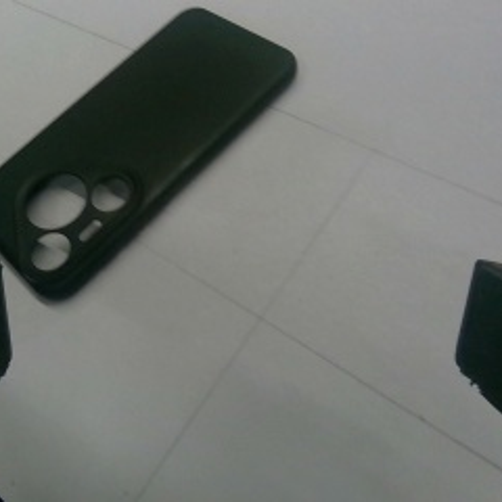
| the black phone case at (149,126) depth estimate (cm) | 21.5 |
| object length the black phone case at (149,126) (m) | 0.162 |
